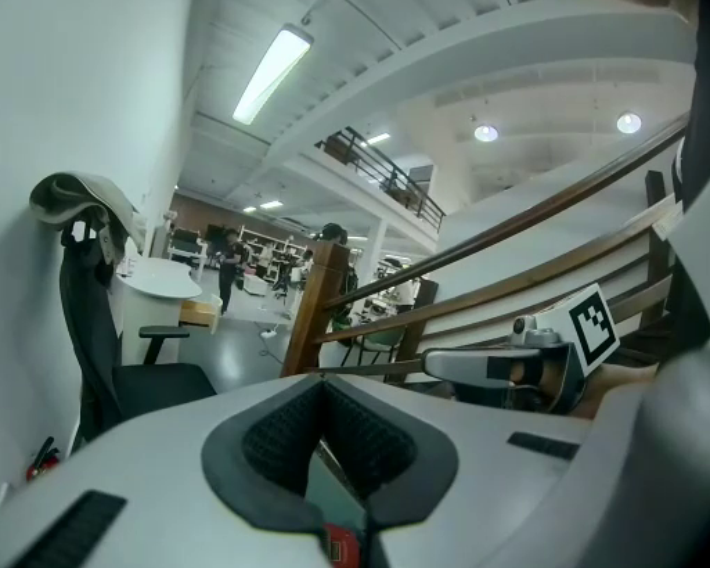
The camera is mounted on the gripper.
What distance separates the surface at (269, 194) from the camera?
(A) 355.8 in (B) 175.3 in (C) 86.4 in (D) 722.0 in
(B) 175.3 in
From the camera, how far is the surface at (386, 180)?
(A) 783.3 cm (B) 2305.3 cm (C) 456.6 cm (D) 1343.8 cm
(C) 456.6 cm
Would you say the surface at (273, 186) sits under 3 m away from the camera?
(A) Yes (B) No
(B) No
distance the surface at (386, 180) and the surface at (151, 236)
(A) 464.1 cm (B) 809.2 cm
(A) 464.1 cm
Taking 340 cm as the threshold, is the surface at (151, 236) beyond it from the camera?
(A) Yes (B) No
(B) No
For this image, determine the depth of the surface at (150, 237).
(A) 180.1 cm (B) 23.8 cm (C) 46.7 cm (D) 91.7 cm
(A) 180.1 cm
